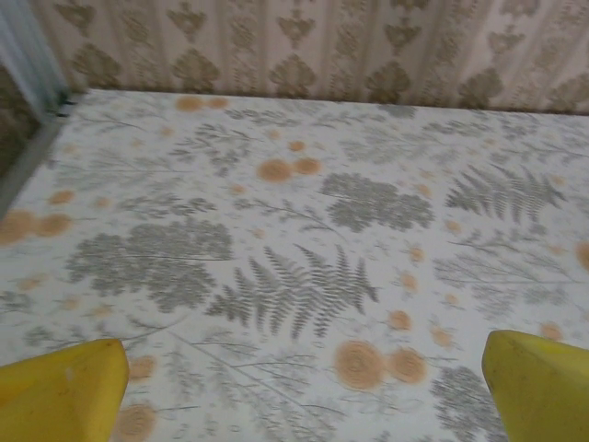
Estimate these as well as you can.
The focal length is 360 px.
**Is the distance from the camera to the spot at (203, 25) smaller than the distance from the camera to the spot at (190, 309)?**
no

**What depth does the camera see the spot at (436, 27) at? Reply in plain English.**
The camera is separated from the spot at (436, 27) by 18.4 inches.

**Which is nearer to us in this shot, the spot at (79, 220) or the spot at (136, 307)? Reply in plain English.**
From the camera's viewpoint, the closer of the spot at (79, 220) and the spot at (136, 307) is the spot at (136, 307).

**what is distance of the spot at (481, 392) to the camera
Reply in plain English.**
The distance from the camera to the spot at (481, 392) comes out to 11.3 inches.

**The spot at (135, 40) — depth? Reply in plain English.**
The spot at (135, 40) is at a depth of 19.0 inches.

